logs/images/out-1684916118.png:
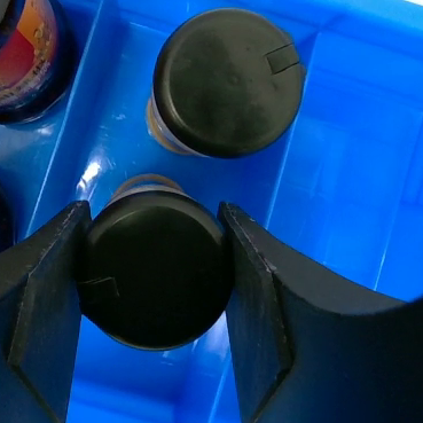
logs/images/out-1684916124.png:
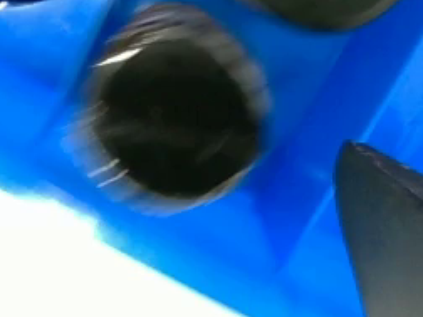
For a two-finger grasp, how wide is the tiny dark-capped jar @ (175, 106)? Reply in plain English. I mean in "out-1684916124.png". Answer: The tiny dark-capped jar @ (175, 106) has a width of 4.1 cm.
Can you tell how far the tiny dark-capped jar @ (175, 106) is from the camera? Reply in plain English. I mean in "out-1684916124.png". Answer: The tiny dark-capped jar @ (175, 106) is at a depth of 13.7 cm.
